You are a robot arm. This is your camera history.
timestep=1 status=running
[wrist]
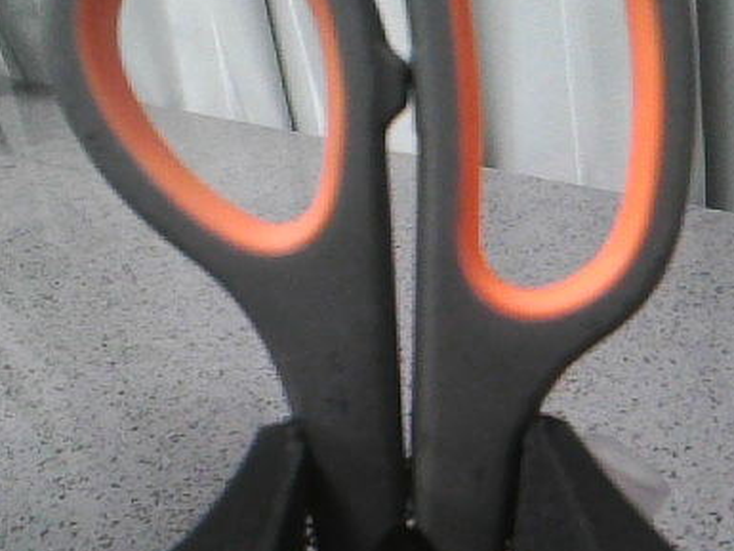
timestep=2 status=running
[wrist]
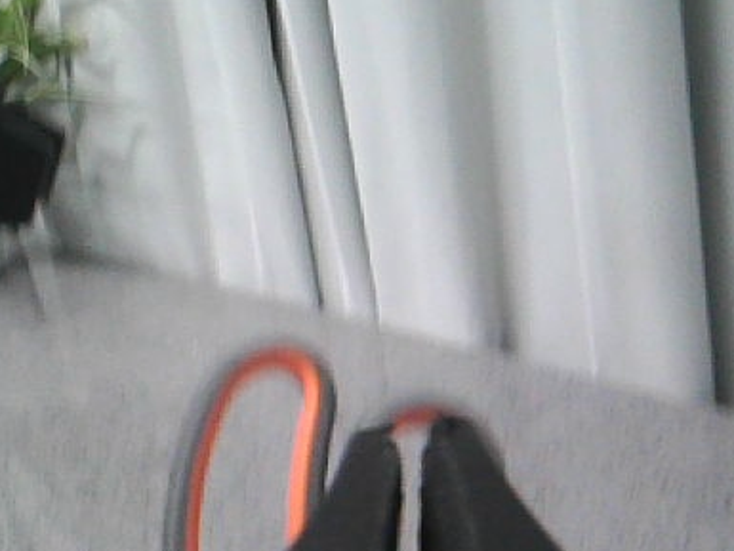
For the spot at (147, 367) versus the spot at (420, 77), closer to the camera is the spot at (420, 77).
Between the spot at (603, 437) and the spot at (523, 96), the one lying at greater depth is the spot at (523, 96).
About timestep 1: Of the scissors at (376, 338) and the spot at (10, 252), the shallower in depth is the scissors at (376, 338).
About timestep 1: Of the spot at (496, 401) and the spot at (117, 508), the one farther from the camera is the spot at (117, 508).
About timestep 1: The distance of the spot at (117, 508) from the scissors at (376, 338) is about 257 mm.
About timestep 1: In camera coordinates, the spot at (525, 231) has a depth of 491 mm.
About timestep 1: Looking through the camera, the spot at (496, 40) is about 577 mm away.
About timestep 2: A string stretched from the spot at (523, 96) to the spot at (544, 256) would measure 105 mm.
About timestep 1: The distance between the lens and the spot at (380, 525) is 105 mm.
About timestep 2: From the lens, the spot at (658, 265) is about 514 mm away.
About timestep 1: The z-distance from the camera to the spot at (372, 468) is 103 mm.
